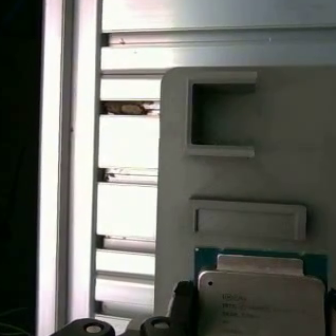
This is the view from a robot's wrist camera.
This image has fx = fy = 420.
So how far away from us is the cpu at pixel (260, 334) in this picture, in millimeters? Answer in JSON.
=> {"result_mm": 147}
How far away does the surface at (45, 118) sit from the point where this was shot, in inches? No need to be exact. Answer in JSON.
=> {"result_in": 9}
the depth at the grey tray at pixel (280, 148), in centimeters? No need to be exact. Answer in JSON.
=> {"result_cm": 22}
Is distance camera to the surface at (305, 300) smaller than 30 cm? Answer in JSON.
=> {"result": true}
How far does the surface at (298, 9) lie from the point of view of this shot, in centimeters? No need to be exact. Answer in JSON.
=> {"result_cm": 23}
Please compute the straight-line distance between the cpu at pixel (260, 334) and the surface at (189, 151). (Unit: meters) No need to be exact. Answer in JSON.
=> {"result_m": 0.08}
